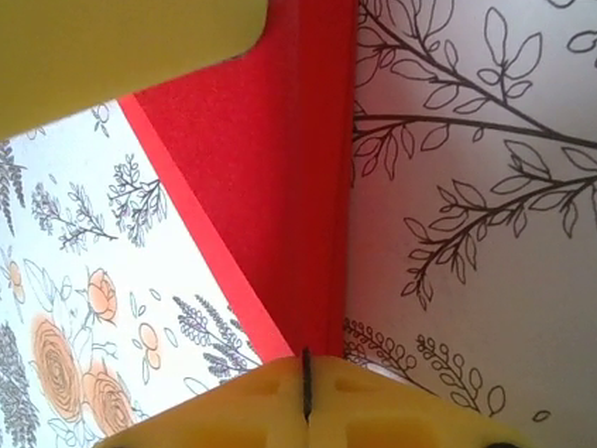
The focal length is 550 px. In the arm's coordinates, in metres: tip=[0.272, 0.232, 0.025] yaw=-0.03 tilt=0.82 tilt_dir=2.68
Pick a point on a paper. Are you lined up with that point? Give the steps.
Paper: at (548, 226)
Where the gripper would land if lowered straight down: (358, 355)
Offset right in the image: about 0.033 m
Offset up in the image: about 0.030 m
Image right, in the arm's axes = (cos(yaw), sin(yaw)) = (cos(-0.03), sin(-0.03)) = (1.000, -0.030)
Image up, in the arm's axes = (-sin(yaw), cos(yaw)) = (0.030, 1.000)
Move = offset right * image right + offset up * image up = 0.033 * (1.000, -0.030) + 0.030 * (0.030, 1.000) = (0.034, 0.029) m
Target = tip + move = (0.272, 0.232) + (0.034, 0.029) = (0.306, 0.261) m
Distance to move = sqrt(0.034^2 + 0.029^2) = 0.045 m
Lined up (within 0.02 m)? 0.045 >= 0.02, so no
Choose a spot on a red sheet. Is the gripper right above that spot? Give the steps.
Red sheet: at (250, 130)
Where the gripper would land if lowered straight down: (358, 355)
Offset right in the image: about -0.013 m
Offset up in the image: about 0.043 m
Image right, in the arm's axes = (cos(yaw), sin(yaw)) = (cos(-0.03), sin(-0.03)) = (1.000, -0.030)
Image up, in the arm's axes = (-sin(yaw), cos(yaw)) = (0.030, 1.000)
Move = offset right * image right + offset up * image up = -0.013 * (1.000, -0.030) + 0.043 * (0.030, 1.000) = (-0.012, 0.043) m
Target = tip + move = (0.272, 0.232) + (-0.012, 0.043) = (0.260, 0.275) m
Distance to move = sqrt((-0.012)^2 + 0.043^2) = 0.045 m
Lined up (within 0.02 m)? 0.045 >= 0.02, so no
